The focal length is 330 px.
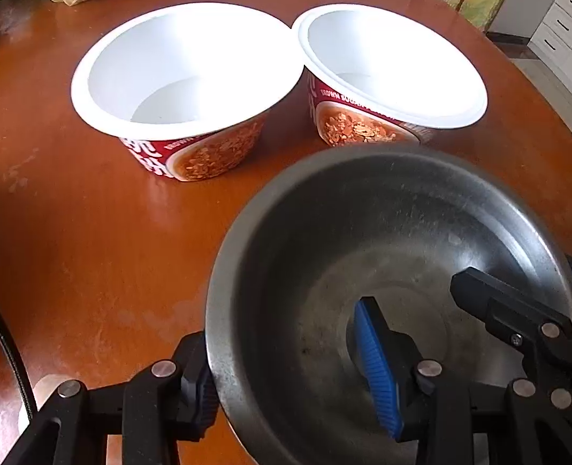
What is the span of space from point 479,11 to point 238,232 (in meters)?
2.33

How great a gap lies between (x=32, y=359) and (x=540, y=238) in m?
0.24

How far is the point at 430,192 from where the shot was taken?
0.441 ft

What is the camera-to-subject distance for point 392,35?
0.17m

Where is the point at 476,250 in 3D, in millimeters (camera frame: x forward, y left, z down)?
(135, -88, 9)

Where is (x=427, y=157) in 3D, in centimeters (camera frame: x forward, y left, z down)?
(12.7, -6.0, -3.1)

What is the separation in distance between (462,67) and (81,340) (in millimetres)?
244

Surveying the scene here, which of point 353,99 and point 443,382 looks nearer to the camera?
point 443,382

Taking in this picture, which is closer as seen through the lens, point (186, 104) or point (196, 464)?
point (196, 464)

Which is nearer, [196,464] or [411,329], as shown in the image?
[196,464]

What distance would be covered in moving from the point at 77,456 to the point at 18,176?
0.18 meters

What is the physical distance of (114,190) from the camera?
154 millimetres

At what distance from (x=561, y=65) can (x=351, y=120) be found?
10.039 feet

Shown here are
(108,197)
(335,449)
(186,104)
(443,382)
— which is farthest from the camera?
(186,104)

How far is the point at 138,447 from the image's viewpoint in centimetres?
5.2

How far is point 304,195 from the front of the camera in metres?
0.12

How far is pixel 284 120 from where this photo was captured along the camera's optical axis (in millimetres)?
184

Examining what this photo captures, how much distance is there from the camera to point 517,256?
120mm

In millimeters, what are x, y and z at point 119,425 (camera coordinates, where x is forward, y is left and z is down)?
(66, 44, 50)

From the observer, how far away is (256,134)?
0.15 meters

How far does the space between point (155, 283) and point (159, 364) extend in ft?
0.20

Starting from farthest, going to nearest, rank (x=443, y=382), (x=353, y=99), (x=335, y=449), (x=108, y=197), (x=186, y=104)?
(x=186, y=104)
(x=108, y=197)
(x=353, y=99)
(x=335, y=449)
(x=443, y=382)

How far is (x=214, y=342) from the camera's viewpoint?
0.09m
